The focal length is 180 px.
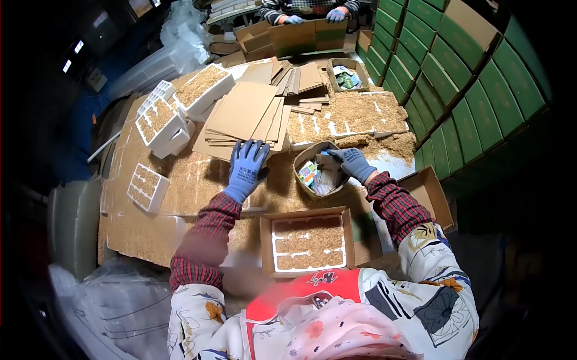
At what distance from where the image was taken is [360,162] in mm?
501

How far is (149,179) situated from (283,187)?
63.3 centimetres

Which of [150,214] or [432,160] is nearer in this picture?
[432,160]

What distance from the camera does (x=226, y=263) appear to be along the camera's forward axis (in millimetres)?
699

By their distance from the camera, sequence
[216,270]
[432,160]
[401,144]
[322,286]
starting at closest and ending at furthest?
[322,286] < [216,270] < [432,160] < [401,144]

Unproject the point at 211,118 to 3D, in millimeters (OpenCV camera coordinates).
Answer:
(-269, -228, 615)

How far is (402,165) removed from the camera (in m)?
0.698

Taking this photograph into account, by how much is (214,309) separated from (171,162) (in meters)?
0.752

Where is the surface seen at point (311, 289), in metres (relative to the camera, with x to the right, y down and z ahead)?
(0.048, 0.195, 0.285)

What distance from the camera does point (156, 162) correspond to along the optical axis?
0.805 meters

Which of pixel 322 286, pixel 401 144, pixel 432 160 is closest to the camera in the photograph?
pixel 322 286

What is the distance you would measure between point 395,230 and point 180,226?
794 millimetres

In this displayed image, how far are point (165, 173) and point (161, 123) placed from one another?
0.946 ft

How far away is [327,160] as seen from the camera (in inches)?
24.26

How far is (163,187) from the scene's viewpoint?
2.464 ft

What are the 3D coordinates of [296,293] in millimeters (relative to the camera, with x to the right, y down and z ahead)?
(21, 196, 274)

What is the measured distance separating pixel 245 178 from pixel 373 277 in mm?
376

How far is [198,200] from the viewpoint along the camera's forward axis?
70.7cm

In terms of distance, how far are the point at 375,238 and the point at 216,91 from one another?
85.3 cm

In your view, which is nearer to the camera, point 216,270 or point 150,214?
point 216,270

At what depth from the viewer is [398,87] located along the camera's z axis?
2.118ft

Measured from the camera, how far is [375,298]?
209 millimetres

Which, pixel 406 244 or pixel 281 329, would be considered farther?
pixel 406 244
